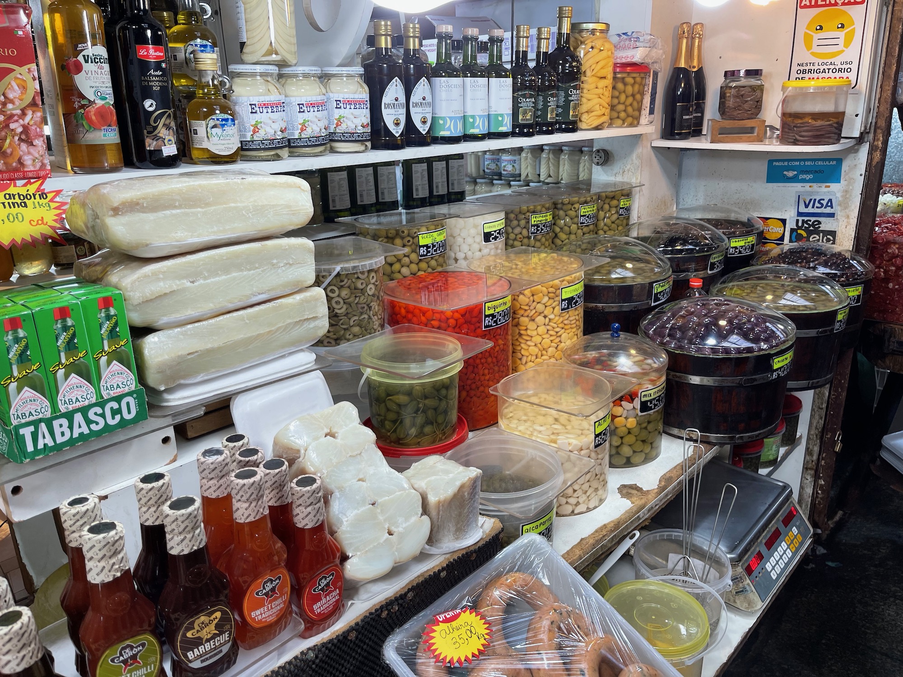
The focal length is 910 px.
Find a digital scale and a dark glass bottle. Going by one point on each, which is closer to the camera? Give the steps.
Digital scale: at (747, 529), depth ≈ 180.6 cm
Dark glass bottle: at (151, 537), depth ≈ 98.4 cm
Comparison: 98.4 < 180.6
Closer: dark glass bottle
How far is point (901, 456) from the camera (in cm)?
233.8
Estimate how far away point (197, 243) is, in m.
1.200
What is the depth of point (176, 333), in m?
1.204
